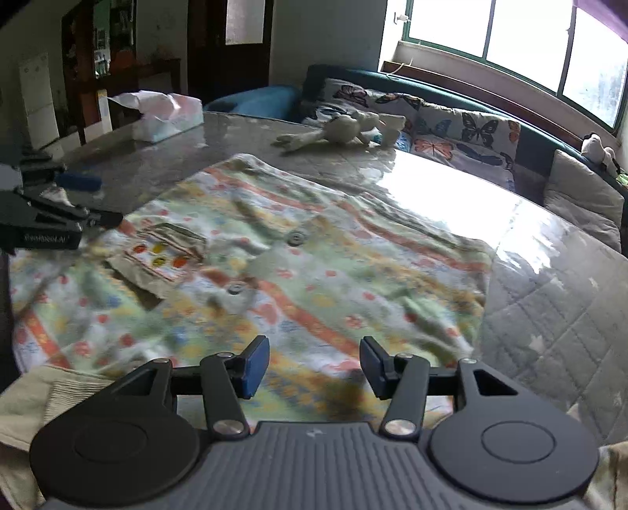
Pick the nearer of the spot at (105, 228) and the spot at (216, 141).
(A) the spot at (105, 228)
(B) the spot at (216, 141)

(A)

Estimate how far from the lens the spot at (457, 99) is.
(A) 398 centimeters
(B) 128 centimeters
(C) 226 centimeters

(B)

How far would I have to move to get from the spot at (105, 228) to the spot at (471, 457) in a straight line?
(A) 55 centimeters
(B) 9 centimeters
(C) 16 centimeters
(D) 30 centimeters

(D)

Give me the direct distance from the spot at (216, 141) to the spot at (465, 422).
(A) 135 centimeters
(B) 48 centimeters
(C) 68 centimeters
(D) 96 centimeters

(B)

